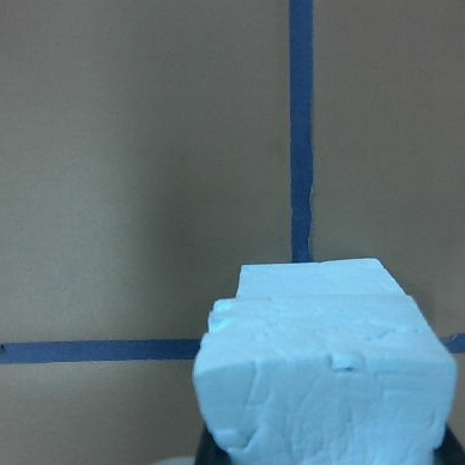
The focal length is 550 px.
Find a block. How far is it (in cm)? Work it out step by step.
Position in the image: (325, 378)
Edges: (195, 386), (453, 386)
Size in pixels = 453 − 195 = 258 px
Physical size ≈ 6.3 cm
Depth = focal length × physical size / size in pixels = 550 × 6.3 / 258 = 13.4 cm
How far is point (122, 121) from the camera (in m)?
0.239
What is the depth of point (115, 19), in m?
0.232
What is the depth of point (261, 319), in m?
0.159
